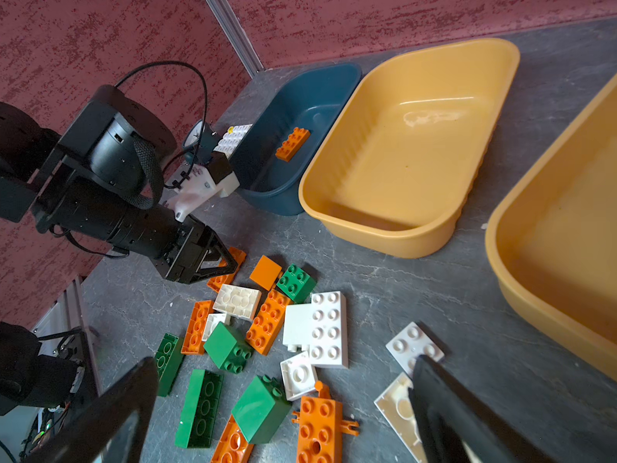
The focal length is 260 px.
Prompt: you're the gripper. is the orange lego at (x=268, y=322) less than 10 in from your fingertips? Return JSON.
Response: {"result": true}

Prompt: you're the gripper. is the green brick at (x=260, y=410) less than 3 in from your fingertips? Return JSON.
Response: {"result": false}

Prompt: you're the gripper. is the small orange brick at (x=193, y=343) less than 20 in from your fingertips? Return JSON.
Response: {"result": true}

